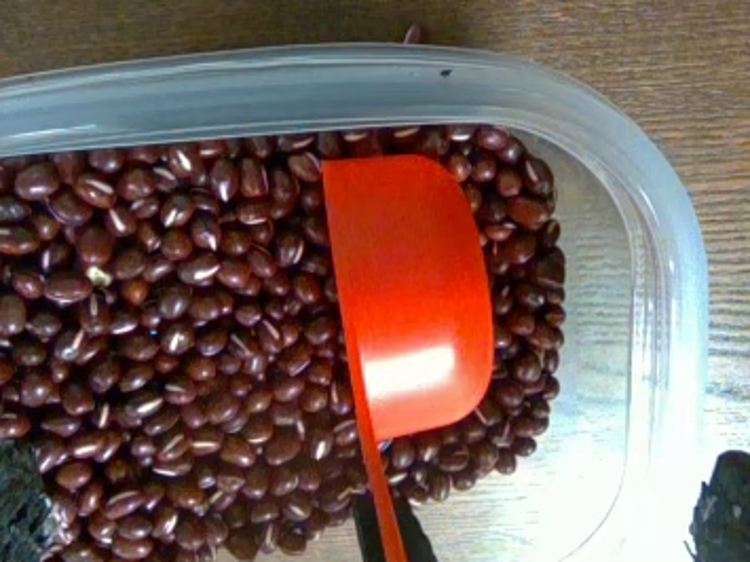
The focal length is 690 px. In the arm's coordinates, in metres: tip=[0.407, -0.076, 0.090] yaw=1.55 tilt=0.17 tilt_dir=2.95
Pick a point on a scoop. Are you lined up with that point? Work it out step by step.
Scoop: pixel (413, 284)
Where the gripper would land: (375, 374)
Error right in the picture ≈ 0.007 m
Error up in the picture ≈ 0.015 m
Picture right, in the arm's axes = (cos(yaw), sin(yaw)) = (cos(1.55), sin(1.55)) = (0.021, 1.000)
Picture up, in the arm's axes = (-sin(yaw), cos(yaw)) = (-1.000, 0.021)
Move = error right · picture right + error up · picture up = 0.007 · (0.021, 1.000) + 0.015 · (-1.000, 0.021) = (-0.015, 0.007) m
New position = tip + move = (0.407, -0.076) + (-0.015, 0.007) = (0.392, -0.069) m
Length of the move = √((-0.015)² + 0.007²) = 0.017 m
Lined up (within 0.02 m)? 0.017 < 0.02, so yes
